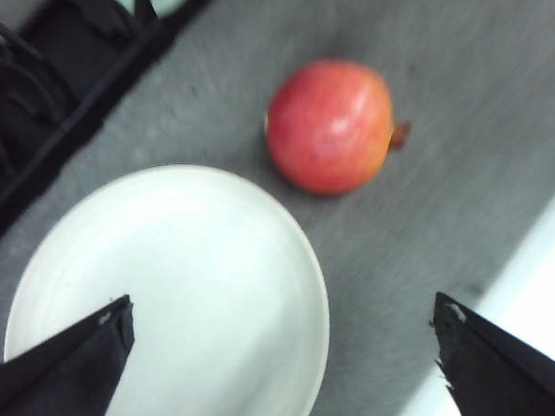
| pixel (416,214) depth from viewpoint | 28.9 cm. |
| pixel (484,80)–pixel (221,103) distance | 19.8 cm. |
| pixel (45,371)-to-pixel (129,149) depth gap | 25.1 cm. |
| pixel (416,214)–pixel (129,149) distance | 22.2 cm. |
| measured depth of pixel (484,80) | 31.0 cm. |
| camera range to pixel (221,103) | 33.6 cm. |
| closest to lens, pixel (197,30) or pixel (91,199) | Pixel (91,199). |
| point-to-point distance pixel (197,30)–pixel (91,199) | 16.8 cm. |
